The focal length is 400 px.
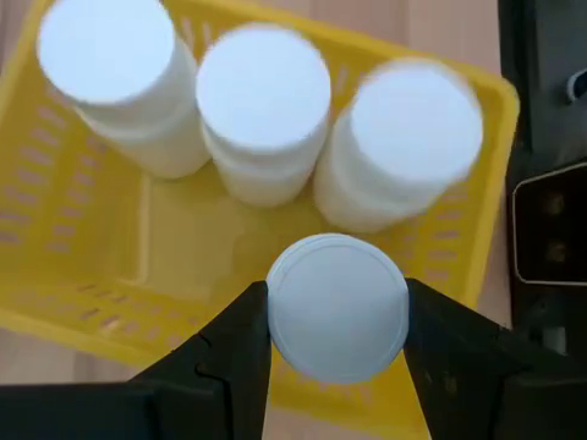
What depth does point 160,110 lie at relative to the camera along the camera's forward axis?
113mm

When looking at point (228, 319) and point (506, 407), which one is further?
point (228, 319)

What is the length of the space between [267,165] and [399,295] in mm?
53

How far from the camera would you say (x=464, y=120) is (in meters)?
0.11

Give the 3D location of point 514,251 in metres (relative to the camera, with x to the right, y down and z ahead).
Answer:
(0.097, 0.014, 0.173)

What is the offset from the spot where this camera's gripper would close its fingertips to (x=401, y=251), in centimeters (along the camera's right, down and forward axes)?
(3.5, -0.7, 5.6)

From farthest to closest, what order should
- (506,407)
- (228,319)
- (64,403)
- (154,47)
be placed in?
(154,47)
(228,319)
(506,407)
(64,403)

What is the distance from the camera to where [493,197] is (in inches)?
4.91

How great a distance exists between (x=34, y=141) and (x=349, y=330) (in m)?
0.11

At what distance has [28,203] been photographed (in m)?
0.13

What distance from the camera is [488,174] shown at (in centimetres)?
12.5

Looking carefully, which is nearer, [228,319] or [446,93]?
[228,319]

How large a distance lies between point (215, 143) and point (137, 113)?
0.074 ft

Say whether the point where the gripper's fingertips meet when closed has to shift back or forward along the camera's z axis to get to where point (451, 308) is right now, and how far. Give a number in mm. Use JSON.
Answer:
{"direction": "back", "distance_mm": 25}

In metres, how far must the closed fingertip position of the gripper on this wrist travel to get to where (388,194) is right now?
0.03

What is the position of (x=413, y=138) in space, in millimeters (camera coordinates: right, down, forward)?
(33, -22, 107)

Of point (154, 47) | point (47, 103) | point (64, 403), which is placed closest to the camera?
point (64, 403)

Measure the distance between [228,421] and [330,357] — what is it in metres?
0.03

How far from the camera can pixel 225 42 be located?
11.0 centimetres

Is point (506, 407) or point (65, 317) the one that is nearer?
point (506, 407)

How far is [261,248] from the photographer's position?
17.1 centimetres

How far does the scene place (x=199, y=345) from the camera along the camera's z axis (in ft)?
0.23

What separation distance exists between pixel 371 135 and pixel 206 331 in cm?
6.6

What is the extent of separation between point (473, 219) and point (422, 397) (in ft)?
0.21

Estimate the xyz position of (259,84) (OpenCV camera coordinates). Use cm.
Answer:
(-0.9, -3.7, 10.9)

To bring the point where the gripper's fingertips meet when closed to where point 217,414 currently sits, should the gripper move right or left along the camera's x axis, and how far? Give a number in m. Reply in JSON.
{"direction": "left", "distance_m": 0.021}

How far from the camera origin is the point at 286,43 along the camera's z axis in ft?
0.36
